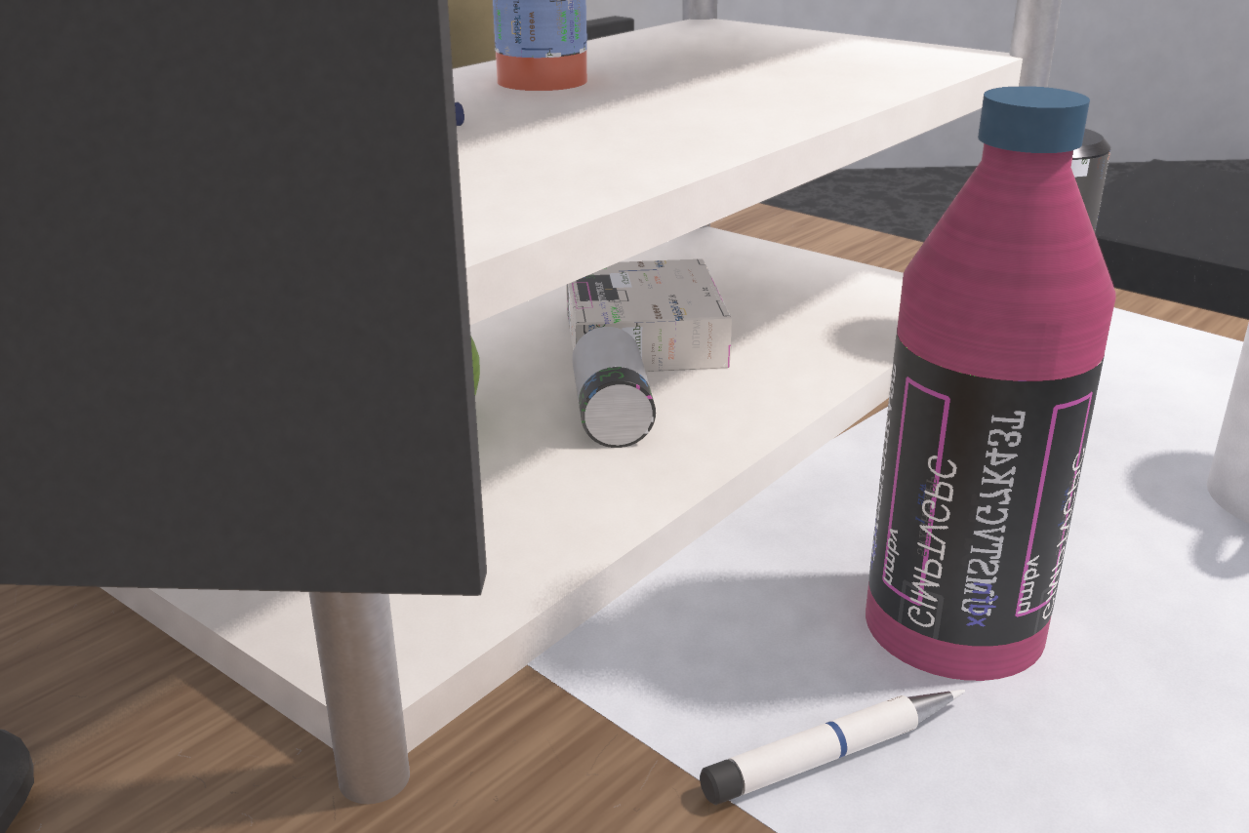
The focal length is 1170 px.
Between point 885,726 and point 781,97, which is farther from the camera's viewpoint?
point 781,97

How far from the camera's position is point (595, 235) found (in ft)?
1.231

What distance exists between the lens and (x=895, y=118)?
20.37 inches

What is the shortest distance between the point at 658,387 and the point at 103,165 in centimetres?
39.2

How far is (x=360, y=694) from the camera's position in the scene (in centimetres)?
33.7

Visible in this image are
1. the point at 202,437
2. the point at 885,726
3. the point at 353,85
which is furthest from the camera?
the point at 885,726

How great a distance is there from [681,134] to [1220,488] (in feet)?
0.912

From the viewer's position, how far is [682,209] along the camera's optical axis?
40.9 cm

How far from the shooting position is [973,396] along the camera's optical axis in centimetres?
35.9

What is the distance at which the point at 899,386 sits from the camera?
0.384 metres

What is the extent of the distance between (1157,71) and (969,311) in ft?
13.712

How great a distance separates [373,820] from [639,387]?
22.1 cm

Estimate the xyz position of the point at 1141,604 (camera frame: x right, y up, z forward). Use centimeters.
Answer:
(19.6, -7.1, 44.4)

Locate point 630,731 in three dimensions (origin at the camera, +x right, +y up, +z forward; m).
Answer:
(0.002, -0.103, 0.384)

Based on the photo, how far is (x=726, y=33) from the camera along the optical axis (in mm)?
684

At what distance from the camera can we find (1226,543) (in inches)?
18.93

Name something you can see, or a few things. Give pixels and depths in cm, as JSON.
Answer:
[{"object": "battery", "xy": [612, 387], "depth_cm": 50.5}, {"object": "box", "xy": [657, 312], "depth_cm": 58.5}]
